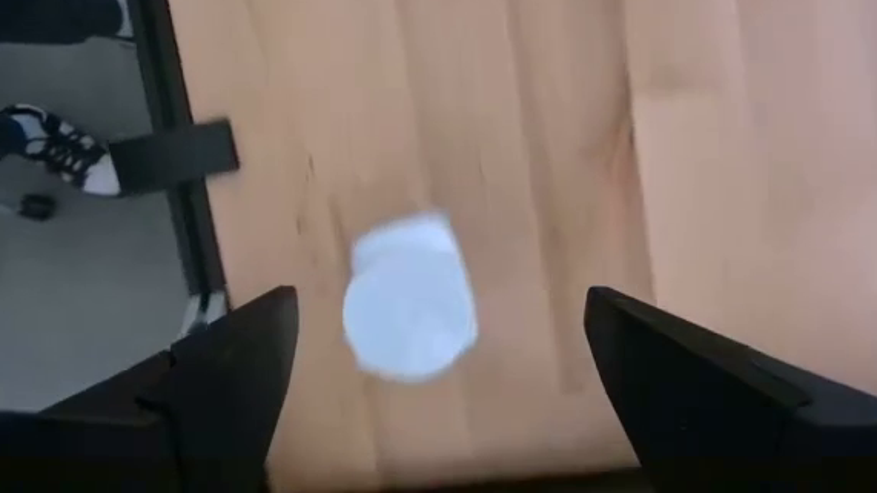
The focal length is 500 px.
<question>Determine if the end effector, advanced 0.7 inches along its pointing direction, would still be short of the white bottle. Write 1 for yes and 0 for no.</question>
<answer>1</answer>
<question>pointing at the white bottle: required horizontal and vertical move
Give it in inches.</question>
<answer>left by 0.3 inches, then down by 0.7 inches</answer>
